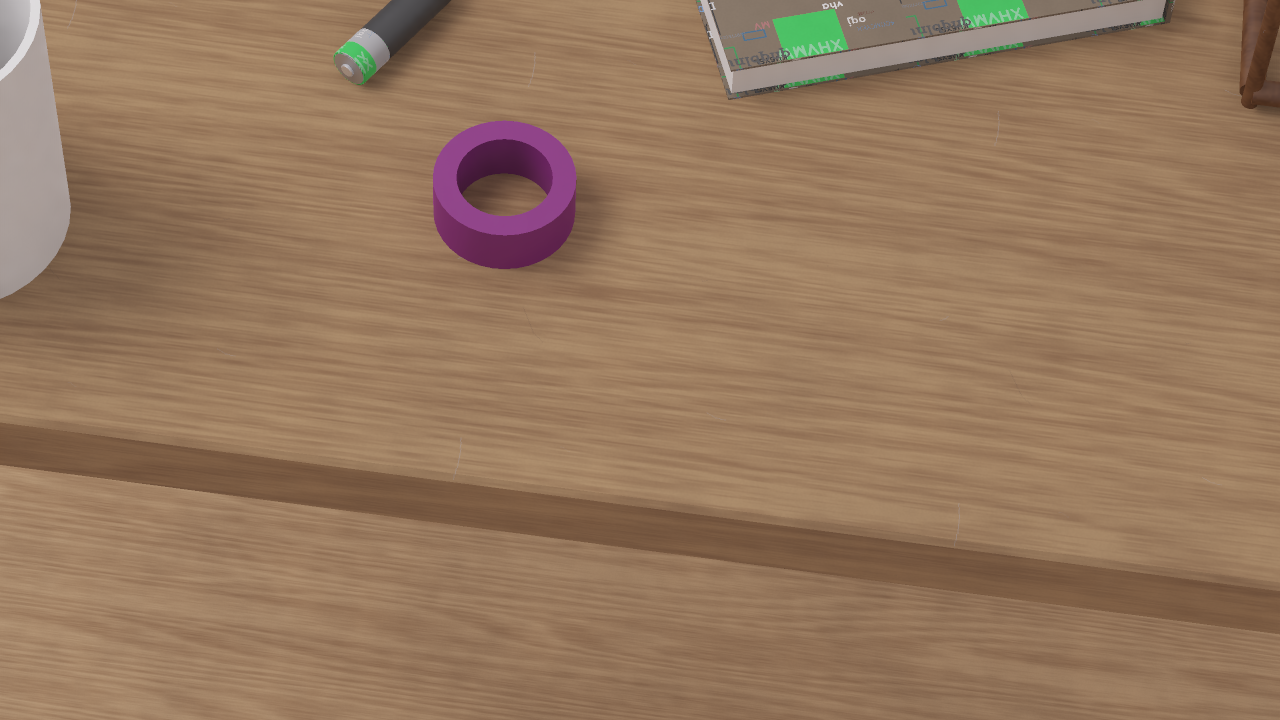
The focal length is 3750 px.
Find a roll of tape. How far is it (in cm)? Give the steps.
Pixel: (504, 157)
Endpoints: (504, 121), (504, 268)
Apparent span = 268 - 121 = 147 px
Real span ≈ 5.1 cm
Depth = focal length × real span / apparent span = 3750 × 5.1 / 147 = 130.1 cm
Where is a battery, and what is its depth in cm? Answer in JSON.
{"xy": [384, 37], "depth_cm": 128.2}
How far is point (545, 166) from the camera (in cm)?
125.2
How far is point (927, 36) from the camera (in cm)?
128.7
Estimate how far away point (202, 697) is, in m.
2.049
